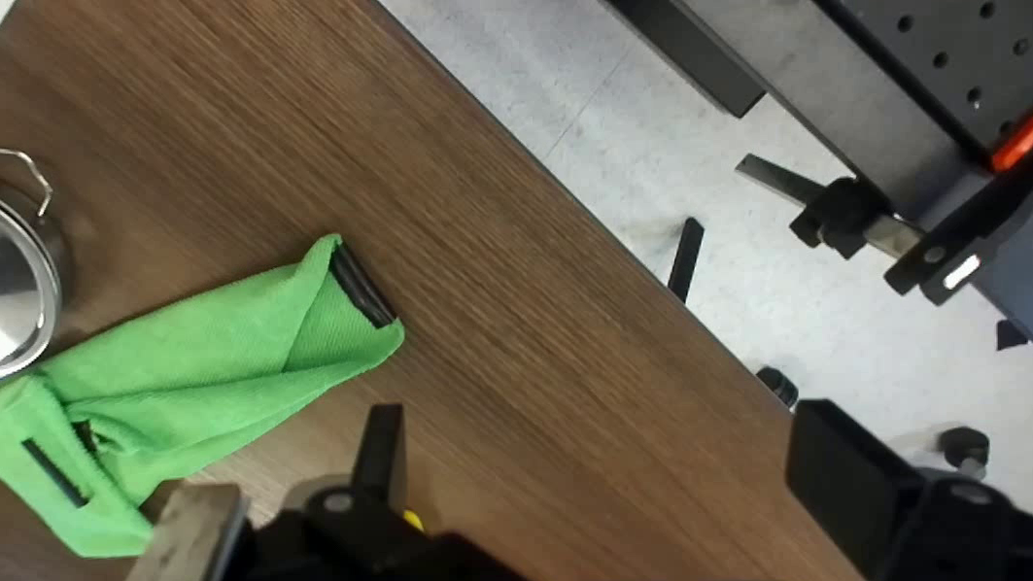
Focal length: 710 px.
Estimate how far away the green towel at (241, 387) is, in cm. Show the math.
Real size ≈ 23.8 cm
Endpoints: (13, 491), (397, 318)
Apparent size = √((397 - 13)² + (491 - 318)²) = 421 px
Depth = focal length × real size / apparent size = 710 × 23.8 / 421 = 40.1 cm
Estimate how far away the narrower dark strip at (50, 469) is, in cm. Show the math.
Real size ≈ 4.8 cm
Endpoints: (24, 440), (83, 505)
Apparent size = √((83 - 24)² + (505 - 440)²) = 88 px
Depth = focal length × real size / apparent size = 710 × 4.8 / 88 = 38.7 cm
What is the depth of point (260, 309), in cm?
36.5
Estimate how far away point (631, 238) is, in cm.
113.1
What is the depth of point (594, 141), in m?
1.063
